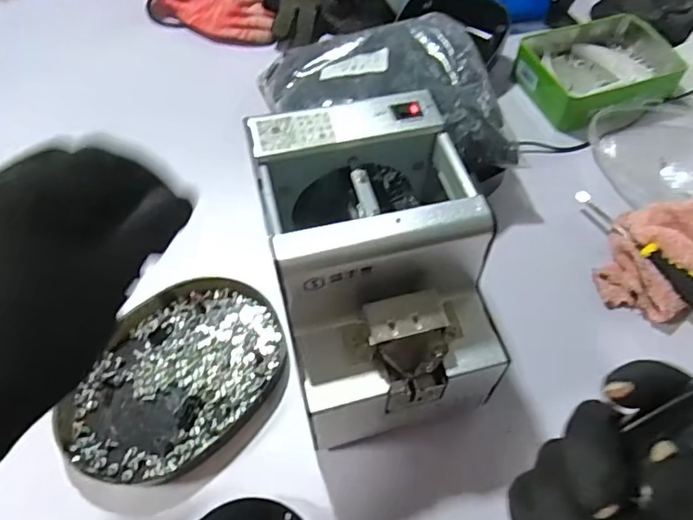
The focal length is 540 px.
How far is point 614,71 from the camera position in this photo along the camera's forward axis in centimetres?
56.6

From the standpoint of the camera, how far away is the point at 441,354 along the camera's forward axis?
0.315 m

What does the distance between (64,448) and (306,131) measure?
26.2 centimetres

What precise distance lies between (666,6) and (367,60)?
38.6 centimetres

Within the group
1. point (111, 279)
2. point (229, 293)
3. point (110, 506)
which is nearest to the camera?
point (111, 279)

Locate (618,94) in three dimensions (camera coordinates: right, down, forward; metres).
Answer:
(0.271, -0.165, 0.525)

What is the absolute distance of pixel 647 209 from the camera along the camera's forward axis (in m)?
0.450

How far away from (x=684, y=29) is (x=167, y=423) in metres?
0.648

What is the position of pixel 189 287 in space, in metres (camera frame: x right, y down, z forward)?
(-0.123, 0.022, 0.435)

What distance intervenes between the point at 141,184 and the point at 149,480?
213 millimetres

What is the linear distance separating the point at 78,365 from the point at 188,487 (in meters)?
0.175

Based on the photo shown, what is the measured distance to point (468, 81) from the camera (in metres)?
0.468

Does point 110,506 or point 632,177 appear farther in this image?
point 632,177

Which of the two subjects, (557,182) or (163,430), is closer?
(163,430)

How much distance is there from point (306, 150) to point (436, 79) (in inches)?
7.58

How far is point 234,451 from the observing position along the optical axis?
0.373 metres

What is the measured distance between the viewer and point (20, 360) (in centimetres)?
20.1

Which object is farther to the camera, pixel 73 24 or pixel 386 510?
pixel 73 24

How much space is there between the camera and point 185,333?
16.47 inches

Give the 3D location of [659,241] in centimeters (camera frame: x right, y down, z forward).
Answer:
(25.9, -1.5, 43.3)

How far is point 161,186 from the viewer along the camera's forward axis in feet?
0.835

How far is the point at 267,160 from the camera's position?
33.2 cm

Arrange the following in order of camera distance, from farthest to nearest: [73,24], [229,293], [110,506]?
1. [73,24]
2. [229,293]
3. [110,506]
